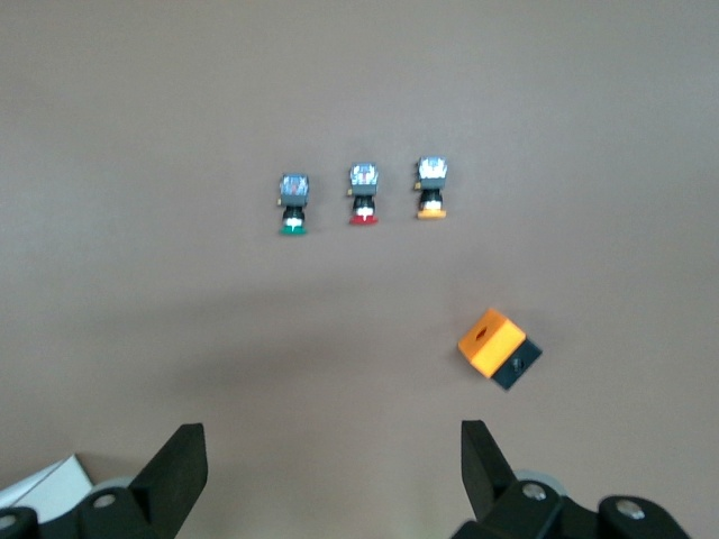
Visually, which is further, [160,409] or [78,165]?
[160,409]

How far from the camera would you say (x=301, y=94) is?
578mm

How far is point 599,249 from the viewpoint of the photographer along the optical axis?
0.613 m

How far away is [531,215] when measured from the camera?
605 millimetres

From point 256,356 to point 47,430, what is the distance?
32.9 cm

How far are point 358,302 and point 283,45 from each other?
1.179ft

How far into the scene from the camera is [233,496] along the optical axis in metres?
0.653

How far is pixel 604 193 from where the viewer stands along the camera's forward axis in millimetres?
602

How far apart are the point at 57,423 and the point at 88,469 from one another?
0.082m

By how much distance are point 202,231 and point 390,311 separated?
0.284m

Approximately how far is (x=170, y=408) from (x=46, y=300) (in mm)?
231

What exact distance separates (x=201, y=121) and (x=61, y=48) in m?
0.201

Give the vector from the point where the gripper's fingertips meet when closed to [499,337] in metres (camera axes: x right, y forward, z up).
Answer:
(0.185, 0.387, -0.024)

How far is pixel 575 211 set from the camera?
1.985 feet

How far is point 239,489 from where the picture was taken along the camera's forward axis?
2.137ft

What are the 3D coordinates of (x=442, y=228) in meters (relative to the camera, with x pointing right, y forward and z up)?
(0.111, 0.606, 0.059)

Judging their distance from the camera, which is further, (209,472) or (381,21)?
(209,472)

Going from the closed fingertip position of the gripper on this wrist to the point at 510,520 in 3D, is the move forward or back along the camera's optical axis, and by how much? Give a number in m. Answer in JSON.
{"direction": "back", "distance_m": 0.068}

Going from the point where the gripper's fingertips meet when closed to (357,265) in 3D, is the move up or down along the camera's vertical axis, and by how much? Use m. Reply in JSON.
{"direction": "up", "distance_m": 0.068}

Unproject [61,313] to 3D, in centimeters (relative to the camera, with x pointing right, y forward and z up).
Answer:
(-42.8, 61.2, -6.1)

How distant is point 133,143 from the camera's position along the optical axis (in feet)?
1.913

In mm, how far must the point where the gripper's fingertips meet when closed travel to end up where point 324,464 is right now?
540

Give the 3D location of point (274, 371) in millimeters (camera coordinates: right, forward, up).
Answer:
(-127, 628, -145)

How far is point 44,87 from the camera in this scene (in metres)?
0.571
